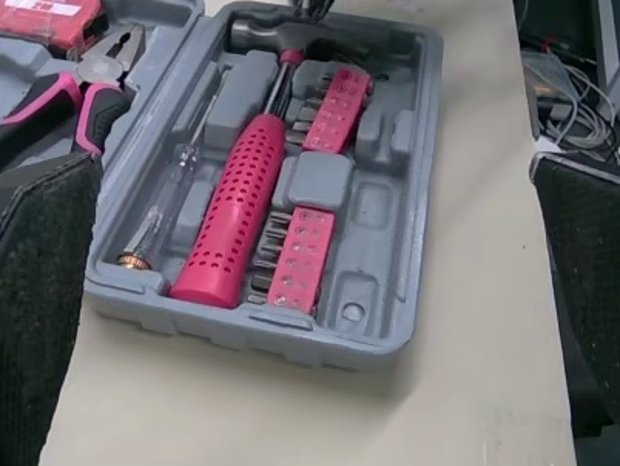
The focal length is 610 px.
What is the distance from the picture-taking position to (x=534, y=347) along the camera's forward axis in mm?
229

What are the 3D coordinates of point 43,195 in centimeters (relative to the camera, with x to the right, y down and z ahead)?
(-3.3, -0.5, 7.4)

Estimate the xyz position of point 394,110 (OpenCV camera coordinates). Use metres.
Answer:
(0.039, -0.058, 0.289)

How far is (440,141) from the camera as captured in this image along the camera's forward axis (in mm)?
315

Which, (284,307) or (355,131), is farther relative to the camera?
(355,131)

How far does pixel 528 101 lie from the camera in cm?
32.0

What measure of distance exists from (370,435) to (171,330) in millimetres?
76

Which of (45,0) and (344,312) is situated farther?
(45,0)

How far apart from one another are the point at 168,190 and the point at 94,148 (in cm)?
3.7

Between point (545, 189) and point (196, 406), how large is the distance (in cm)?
14.6

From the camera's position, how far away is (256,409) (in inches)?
8.09

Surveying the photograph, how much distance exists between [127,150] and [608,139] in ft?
4.741

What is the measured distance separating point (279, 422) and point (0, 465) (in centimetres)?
14.6

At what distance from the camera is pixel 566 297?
0.091m

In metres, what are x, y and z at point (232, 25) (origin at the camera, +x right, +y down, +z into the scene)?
(-0.041, -0.109, 0.315)

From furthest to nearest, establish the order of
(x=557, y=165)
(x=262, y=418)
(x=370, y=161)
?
(x=370, y=161)
(x=262, y=418)
(x=557, y=165)

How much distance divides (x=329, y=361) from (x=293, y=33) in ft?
0.593

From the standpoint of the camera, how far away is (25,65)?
289mm

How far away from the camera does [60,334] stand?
0.258 feet

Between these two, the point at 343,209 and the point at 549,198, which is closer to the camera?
the point at 549,198

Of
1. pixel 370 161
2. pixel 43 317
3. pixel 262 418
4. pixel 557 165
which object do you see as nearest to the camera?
pixel 43 317

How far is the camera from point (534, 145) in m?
0.308

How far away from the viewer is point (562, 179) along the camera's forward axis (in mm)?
93
